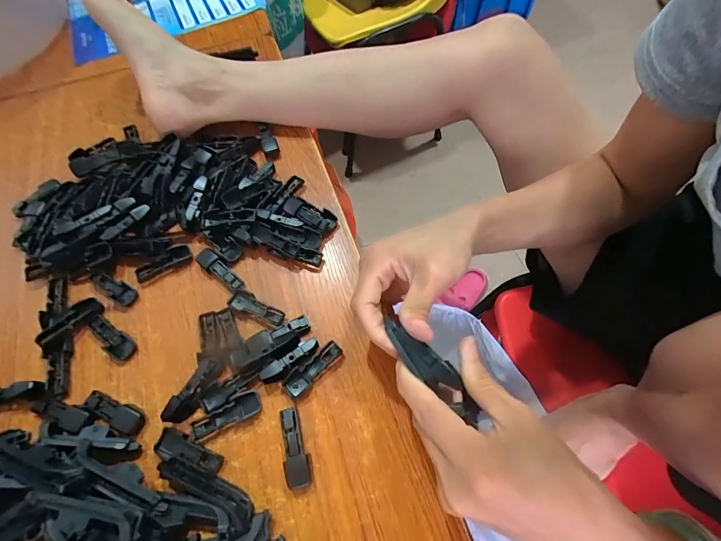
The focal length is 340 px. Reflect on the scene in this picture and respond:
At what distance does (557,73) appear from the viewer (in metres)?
0.331

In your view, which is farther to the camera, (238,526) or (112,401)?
(112,401)

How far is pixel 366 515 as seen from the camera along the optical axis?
22.4 cm

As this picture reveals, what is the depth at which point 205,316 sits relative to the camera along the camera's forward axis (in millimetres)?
289

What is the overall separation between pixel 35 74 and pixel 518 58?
1.996ft

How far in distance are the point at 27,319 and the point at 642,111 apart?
0.546 m

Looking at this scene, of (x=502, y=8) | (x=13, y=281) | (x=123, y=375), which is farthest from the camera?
(x=502, y=8)

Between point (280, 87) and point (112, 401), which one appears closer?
point (112, 401)

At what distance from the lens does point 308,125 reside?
0.380 metres

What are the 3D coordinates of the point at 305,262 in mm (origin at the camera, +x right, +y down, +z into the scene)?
(-50, -7, 308)

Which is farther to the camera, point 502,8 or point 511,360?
point 502,8

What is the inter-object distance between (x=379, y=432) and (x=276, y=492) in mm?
81

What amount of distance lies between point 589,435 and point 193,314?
43.3 cm

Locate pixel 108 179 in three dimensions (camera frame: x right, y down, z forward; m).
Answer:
(-0.261, -0.095, 0.351)

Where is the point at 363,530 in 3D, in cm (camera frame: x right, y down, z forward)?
(0.2, 16.9, 22.0)

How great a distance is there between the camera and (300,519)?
226 mm

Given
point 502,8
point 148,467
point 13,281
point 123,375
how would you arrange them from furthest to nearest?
point 502,8 → point 13,281 → point 123,375 → point 148,467

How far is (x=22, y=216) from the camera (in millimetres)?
348

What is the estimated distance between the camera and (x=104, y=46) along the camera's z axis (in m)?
0.482

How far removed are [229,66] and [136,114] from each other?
143 mm

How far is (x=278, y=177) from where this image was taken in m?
0.361

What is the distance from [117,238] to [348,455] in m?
0.278

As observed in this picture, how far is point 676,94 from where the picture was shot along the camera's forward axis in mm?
219
